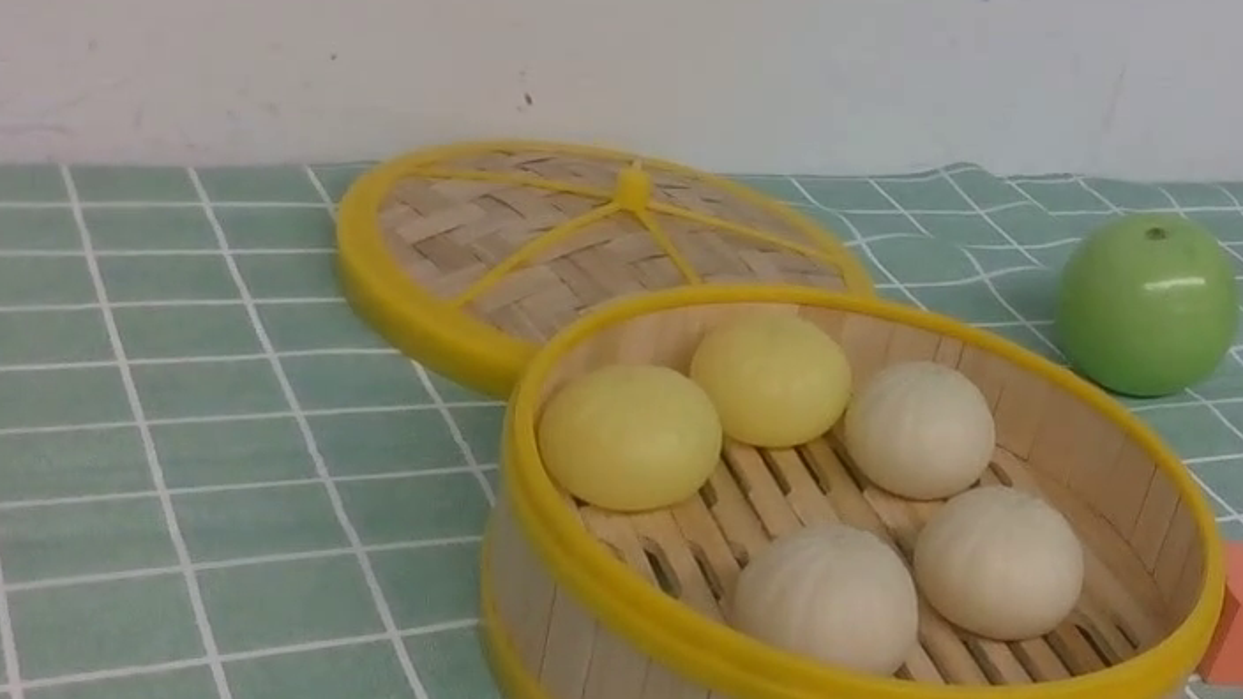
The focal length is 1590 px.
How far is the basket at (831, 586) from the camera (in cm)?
43.2
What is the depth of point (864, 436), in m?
0.531
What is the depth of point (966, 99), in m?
0.852
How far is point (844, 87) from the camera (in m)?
0.812
